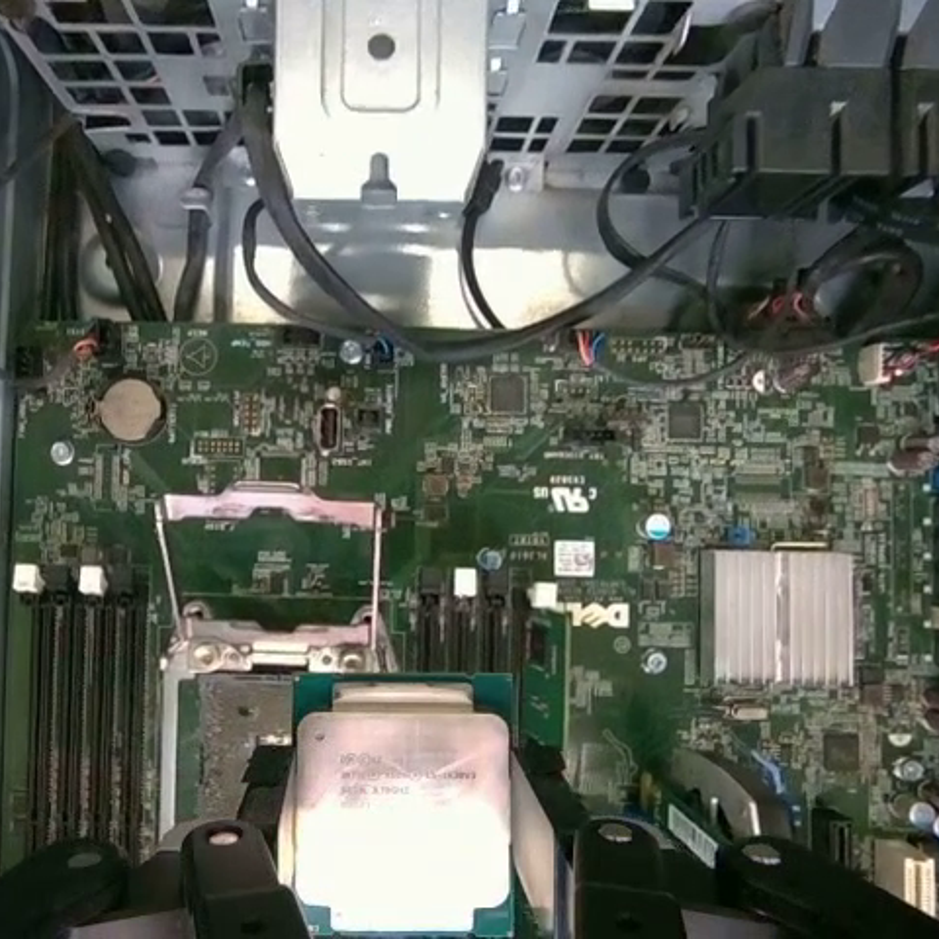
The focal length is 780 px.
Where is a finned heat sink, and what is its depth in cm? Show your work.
Pixel: (777, 617)
Endpoints: (703, 619), (853, 619)
Size in pixels = 853 - 703 = 150 px
Real size ≈ 4.6 cm
Depth = focal length × real size / size in pixels = 780 × 4.6 / 150 = 23.9 cm
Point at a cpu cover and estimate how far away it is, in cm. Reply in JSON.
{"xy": [270, 507], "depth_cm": 25.3}
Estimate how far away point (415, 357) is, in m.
0.254
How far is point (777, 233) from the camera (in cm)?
24.6
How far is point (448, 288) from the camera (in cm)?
26.8
